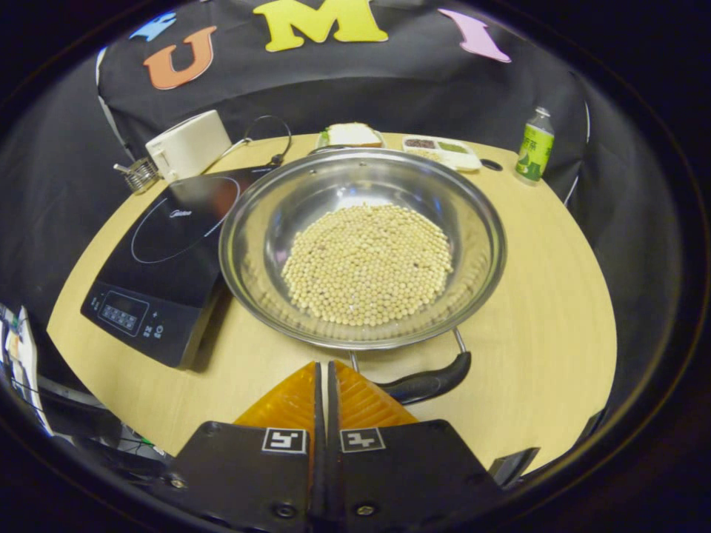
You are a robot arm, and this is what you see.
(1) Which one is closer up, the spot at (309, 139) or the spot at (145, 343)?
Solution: the spot at (145, 343)
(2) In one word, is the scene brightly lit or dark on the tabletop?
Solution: Bright
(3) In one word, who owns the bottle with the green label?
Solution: Unknown
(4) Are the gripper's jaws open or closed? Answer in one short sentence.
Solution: The gripper's jaws are closed or very nearly closed.
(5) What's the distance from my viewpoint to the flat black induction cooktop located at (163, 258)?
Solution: about 8.5 inches
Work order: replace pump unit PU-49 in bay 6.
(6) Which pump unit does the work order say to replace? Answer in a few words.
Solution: Pump unit PU-49
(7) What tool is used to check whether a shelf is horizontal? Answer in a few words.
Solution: A spirit level
